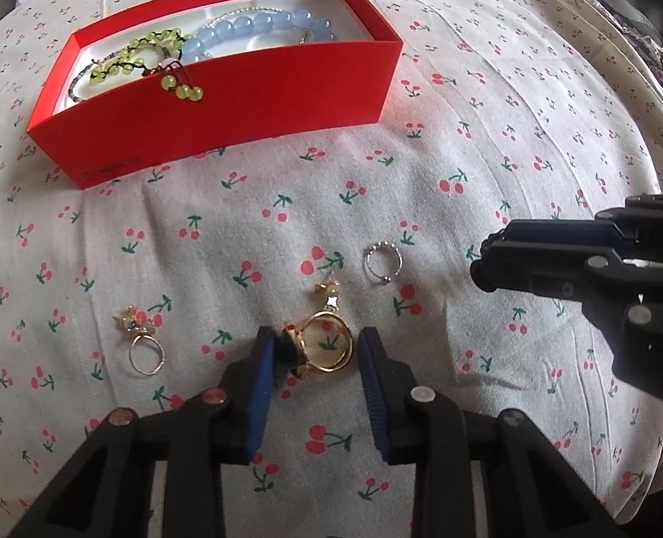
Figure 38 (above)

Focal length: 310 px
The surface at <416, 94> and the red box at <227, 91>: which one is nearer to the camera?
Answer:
red box at <227, 91>
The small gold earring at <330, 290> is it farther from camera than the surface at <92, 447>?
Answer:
Yes
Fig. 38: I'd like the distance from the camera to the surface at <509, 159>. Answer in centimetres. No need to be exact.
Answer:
16
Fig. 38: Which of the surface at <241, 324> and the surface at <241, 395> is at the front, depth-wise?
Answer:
surface at <241, 395>
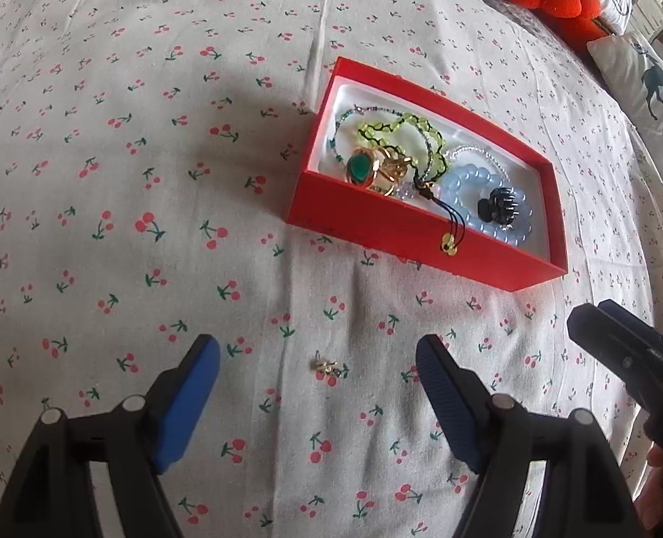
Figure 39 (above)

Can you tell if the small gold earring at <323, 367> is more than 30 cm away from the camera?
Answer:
No
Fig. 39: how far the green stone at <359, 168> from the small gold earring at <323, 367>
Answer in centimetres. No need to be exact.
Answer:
10
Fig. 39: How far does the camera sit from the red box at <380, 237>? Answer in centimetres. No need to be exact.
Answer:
18
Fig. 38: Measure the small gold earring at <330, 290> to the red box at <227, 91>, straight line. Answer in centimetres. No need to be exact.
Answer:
10
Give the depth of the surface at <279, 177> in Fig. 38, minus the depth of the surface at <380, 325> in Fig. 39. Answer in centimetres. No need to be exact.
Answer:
-3
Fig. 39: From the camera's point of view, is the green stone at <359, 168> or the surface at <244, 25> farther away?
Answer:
surface at <244, 25>
